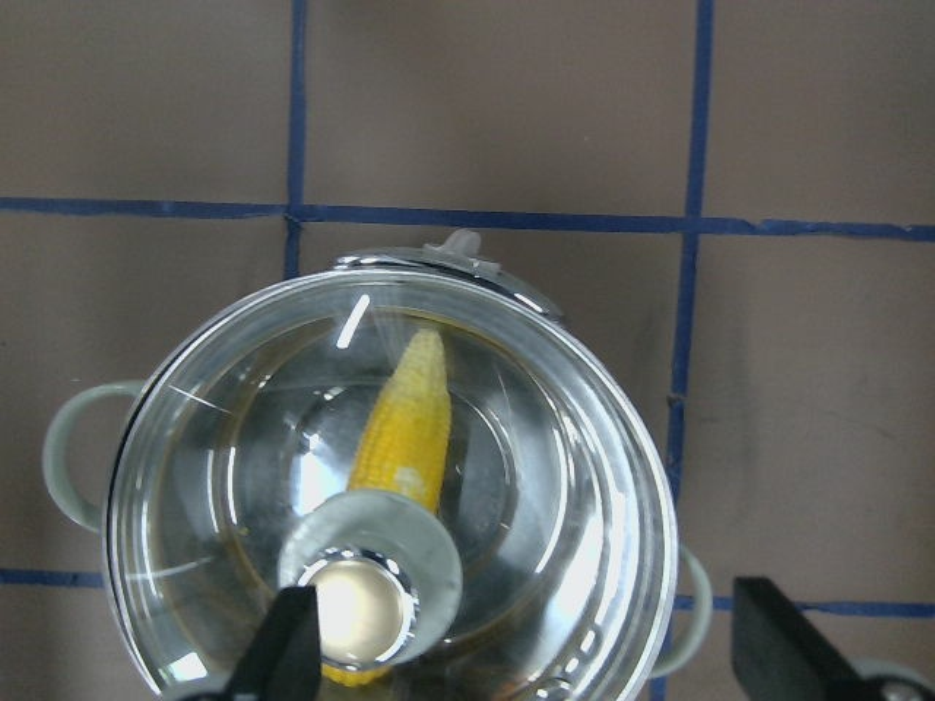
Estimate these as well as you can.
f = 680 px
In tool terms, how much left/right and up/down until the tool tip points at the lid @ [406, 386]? Left: 0.045m; up: 0.024m.
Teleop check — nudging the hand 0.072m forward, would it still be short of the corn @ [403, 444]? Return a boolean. True
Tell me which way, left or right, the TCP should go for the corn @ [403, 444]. Left.
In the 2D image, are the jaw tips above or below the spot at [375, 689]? Above.
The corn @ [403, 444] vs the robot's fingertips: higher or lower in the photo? Higher.
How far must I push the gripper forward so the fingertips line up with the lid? Around 0.184m.
